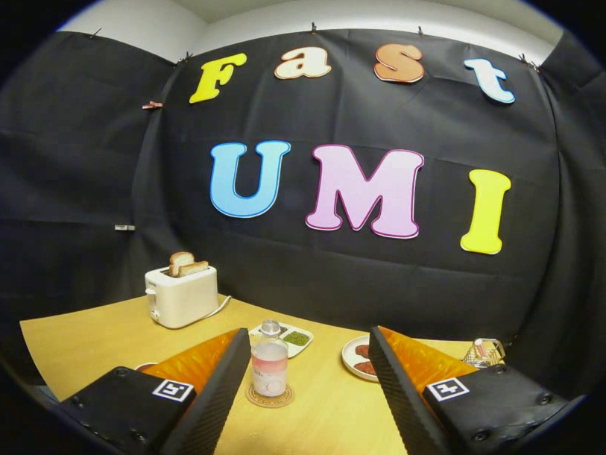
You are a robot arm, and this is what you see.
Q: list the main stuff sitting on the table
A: toaster with bread, bottle, coaster, plates of food, small basket
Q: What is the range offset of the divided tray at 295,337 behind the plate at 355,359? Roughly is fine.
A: Behind the plate at 355,359, at a greater camera distance, sits the divided tray at 295,337, by 0.07 m.
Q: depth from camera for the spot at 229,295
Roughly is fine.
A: In this image, the depth of the spot at 229,295 is roughly 0.85 m.
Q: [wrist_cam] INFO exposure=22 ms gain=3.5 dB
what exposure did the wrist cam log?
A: The wrist cam logged an exposure of 22 ms.
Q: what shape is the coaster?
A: round
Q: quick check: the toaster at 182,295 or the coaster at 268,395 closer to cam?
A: Between the toaster at 182,295 and the coaster at 268,395, the one closer to the camera is the coaster.
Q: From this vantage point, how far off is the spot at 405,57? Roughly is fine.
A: Seen from the camera, the spot at 405,57 lies at a depth of 0.63 m.
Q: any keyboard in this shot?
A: no, none in view
